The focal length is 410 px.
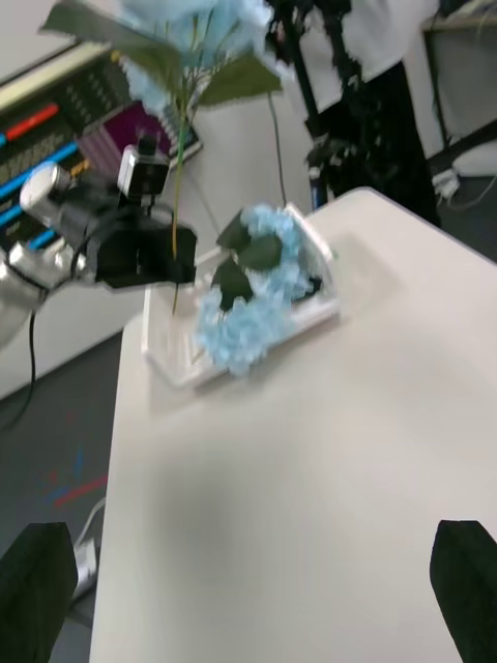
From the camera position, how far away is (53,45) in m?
1.81

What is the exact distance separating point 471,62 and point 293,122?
1001 millimetres

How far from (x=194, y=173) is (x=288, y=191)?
0.56 m

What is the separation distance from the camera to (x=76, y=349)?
276.7cm

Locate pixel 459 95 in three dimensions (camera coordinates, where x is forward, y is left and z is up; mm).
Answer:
(2247, -1205, 1325)

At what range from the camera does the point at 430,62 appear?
211.2 centimetres

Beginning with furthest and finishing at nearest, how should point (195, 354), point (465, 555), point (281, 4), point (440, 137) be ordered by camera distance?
point (440, 137), point (281, 4), point (195, 354), point (465, 555)

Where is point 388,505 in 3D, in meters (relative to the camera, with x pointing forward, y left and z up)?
(0.451, -0.162, -0.192)

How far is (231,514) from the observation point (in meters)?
0.54

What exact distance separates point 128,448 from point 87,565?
115.0 cm

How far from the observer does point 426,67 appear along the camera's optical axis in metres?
2.13

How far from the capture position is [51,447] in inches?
88.47

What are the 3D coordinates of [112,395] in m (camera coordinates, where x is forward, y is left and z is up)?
(2.332, 0.751, -0.357)

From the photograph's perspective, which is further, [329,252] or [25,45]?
[25,45]

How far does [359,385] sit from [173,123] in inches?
74.20

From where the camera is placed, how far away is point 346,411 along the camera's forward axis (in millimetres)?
567

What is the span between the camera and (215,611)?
0.46m

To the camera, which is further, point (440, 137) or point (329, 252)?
point (440, 137)

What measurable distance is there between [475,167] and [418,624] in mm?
2299

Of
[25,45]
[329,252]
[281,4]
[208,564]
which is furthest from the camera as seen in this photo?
[25,45]

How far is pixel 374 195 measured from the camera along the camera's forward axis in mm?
963

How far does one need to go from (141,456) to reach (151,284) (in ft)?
1.26

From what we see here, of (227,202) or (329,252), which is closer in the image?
(329,252)
